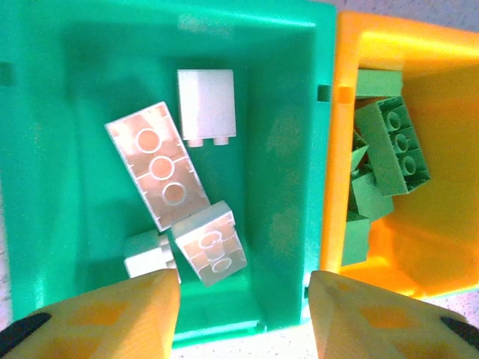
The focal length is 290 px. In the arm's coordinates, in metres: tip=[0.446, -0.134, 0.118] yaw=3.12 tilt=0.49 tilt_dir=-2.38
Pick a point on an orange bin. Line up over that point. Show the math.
Orange bin: pixel (441, 224)
Going straight down, the gripper lands at: (201, 228)
Error right in the image ~ 0.159 m
Error up in the image ~ -0.011 m
Image right, in the arm's axes = (cos(yaw), sin(yaw)) = (cos(3.12), sin(3.12)) = (-1.000, 0.022)
Image up, in the arm's axes = (-sin(yaw), cos(yaw)) = (-0.022, -1.000)
Move = error right * image right + error up * image up = 0.159 * (-1.000, 0.022) + (-0.011) * (-0.022, -1.000) = (-0.159, 0.014) m
New position = tip + move = (0.446, -0.134) + (-0.159, 0.014) = (0.287, -0.120) m
Distance to move = sqrt((-0.159)**2 + 0.014**2) = 0.160 m
Lined up before moving (within 0.02 m)? 0.160 >= 0.02, so no
